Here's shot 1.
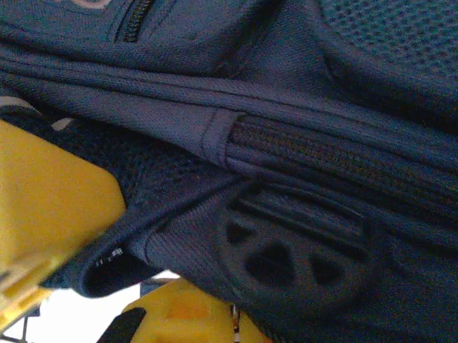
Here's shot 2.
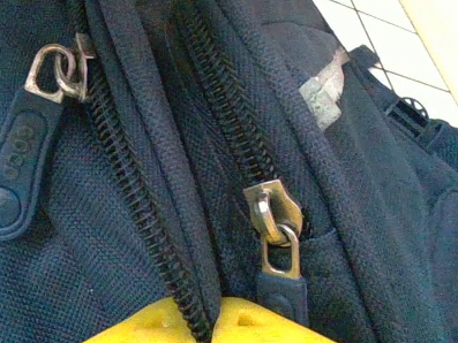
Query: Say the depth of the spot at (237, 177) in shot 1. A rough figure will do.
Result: 7 cm
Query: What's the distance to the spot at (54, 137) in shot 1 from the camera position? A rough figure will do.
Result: 9 cm
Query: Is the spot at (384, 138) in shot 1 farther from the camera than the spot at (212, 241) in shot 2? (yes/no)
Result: no
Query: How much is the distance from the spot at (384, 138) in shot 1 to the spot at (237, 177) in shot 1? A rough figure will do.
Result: 4 cm
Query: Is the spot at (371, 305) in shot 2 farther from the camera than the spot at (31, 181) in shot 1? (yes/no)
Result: yes
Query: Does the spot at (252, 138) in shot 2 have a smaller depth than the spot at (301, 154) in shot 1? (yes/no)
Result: no
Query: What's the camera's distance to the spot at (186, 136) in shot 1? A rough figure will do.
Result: 8 cm
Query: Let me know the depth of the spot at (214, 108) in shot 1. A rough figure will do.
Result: 8 cm
